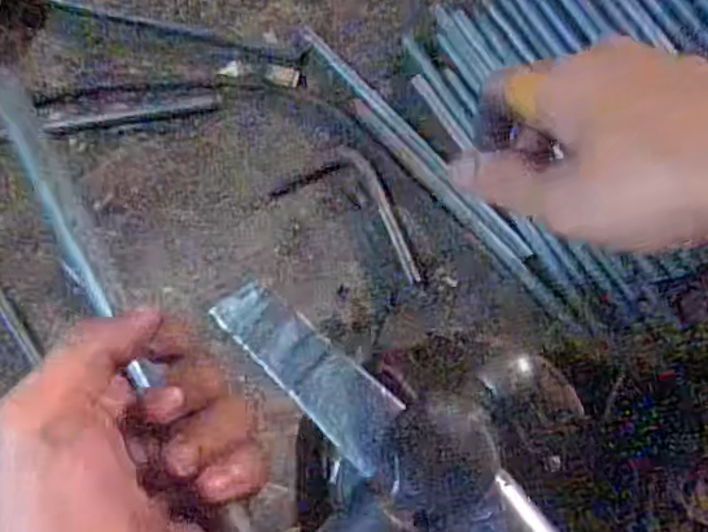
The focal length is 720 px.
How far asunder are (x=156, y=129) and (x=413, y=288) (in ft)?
1.087

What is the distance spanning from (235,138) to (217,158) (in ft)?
0.098

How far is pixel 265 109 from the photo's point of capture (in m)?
0.780

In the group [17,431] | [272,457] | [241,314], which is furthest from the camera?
[272,457]

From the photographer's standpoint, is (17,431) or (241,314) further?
(241,314)

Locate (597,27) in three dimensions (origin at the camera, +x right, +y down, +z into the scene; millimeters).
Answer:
(238, -233, 706)

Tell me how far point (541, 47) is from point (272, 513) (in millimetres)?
512

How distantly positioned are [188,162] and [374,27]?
24.6 cm

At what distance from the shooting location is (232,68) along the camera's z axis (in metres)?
0.792

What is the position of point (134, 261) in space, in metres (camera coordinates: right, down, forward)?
(-0.233, -0.005, 0.765)

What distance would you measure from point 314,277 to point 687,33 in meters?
0.429

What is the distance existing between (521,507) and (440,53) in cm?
52.7

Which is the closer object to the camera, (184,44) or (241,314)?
(241,314)

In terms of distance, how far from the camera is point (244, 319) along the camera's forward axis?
408 millimetres

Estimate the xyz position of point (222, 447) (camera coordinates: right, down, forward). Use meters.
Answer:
(-0.048, 0.066, 0.264)

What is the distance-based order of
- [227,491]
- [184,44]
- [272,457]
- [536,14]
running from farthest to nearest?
[184,44] → [536,14] → [272,457] → [227,491]

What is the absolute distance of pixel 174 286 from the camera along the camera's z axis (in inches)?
29.91

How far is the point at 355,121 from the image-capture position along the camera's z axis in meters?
0.763

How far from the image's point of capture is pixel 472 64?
2.429ft

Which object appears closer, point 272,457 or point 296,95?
point 272,457

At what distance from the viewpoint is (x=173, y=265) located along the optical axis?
30.06 inches

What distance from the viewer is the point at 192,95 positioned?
792mm

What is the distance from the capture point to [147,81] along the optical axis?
0.797 metres
